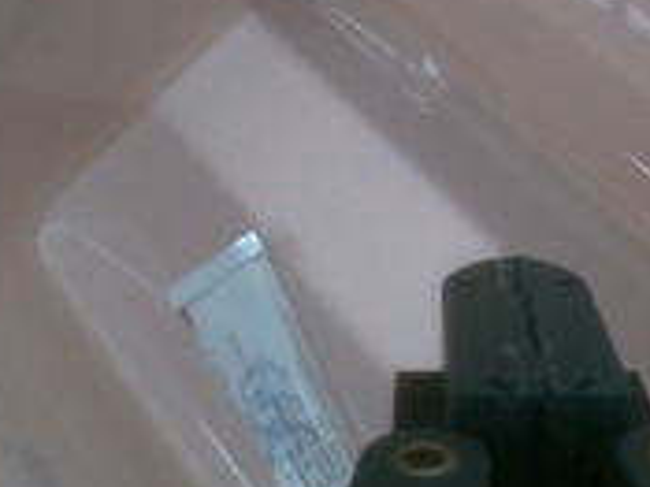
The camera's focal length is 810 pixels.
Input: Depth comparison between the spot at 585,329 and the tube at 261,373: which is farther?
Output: the tube at 261,373
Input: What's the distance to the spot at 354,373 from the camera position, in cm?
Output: 23.7 cm
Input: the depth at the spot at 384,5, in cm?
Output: 27.7 cm
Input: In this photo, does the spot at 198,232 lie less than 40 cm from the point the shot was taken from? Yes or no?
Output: yes
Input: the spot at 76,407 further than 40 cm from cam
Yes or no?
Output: no
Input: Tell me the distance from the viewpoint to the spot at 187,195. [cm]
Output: 28.1 cm
